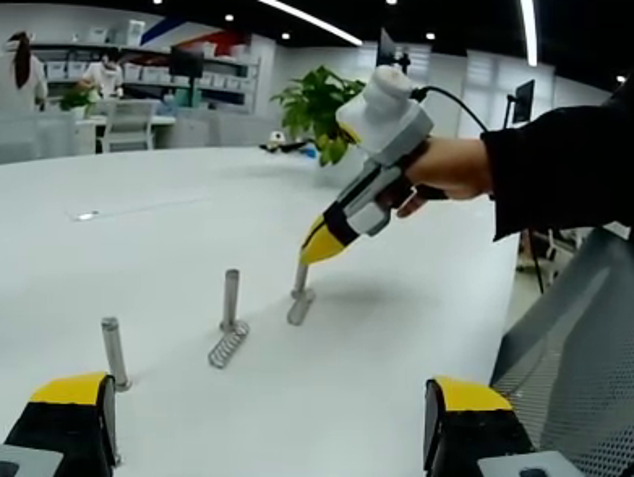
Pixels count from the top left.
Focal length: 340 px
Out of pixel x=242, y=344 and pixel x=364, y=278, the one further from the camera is pixel x=364, y=278.
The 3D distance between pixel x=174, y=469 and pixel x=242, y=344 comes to 13.6 centimeters.
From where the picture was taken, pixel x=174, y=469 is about 15.4 centimeters away.
